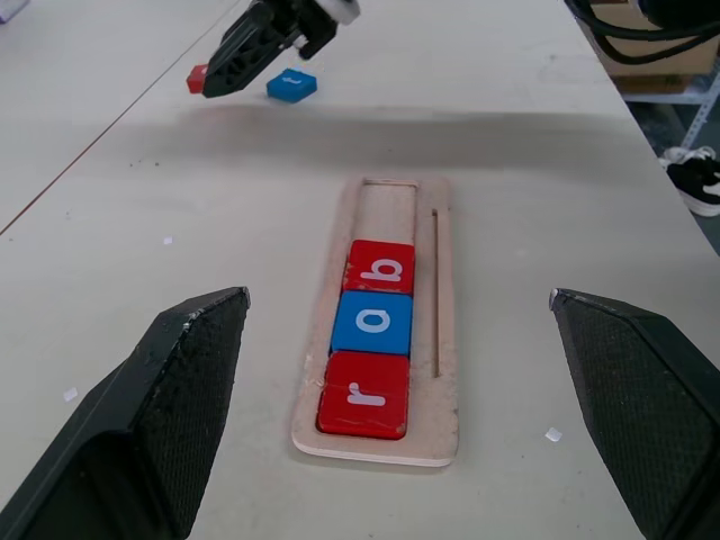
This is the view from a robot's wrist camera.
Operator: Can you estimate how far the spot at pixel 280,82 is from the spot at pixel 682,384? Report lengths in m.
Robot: 0.352
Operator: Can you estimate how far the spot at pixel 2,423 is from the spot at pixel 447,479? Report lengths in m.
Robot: 0.169
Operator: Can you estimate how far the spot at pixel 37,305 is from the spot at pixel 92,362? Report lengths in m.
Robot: 0.052
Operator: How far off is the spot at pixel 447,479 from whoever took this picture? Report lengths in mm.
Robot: 152
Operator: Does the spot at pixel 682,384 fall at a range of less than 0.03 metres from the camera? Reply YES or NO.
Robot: NO
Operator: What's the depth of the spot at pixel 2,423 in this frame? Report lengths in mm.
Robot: 167
